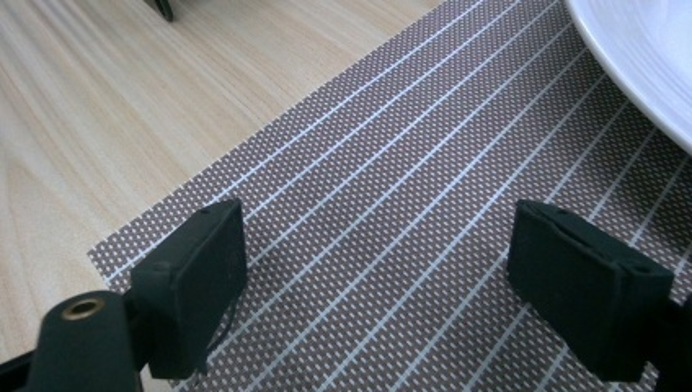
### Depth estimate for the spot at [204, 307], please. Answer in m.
0.068m.

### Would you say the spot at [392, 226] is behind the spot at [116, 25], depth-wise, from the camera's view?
No.

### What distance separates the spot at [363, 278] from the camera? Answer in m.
0.103m.

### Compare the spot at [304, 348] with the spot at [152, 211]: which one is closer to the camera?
The spot at [304, 348].

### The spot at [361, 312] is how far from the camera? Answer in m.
0.098m.

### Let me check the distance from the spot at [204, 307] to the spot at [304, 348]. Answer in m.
0.036m.

